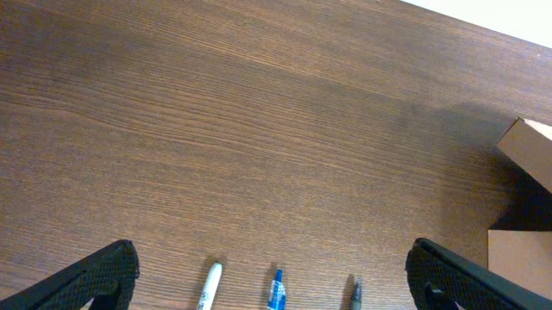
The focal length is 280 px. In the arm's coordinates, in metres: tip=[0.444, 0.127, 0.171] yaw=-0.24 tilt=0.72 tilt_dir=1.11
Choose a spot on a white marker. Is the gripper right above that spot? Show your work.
White marker: at (216, 272)
Going straight down, the gripper lands at: (238, 234)
Offset right in the picture ~ -0.019 m
Offset up in the picture ~ -0.031 m
Picture right, in the arm's axes = (cos(yaw), sin(yaw)) = (cos(-0.24), sin(-0.24)) = (0.971, -0.238)
Picture up, in the arm's axes = (-sin(yaw), cos(yaw)) = (0.238, 0.971)
Move = offset right * picture right + offset up * picture up = -0.019 * (0.971, -0.238) + (-0.031) * (0.238, 0.971) = (-0.026, -0.026) m
New position = tip + move = (0.444, 0.127) + (-0.026, -0.026) = (0.418, 0.101) m
Length of the move = sqrt((-0.026)**2 + (-0.026)**2) = 0.037 m
Lined up (within 0.02 m)? 0.037 >= 0.02, so no
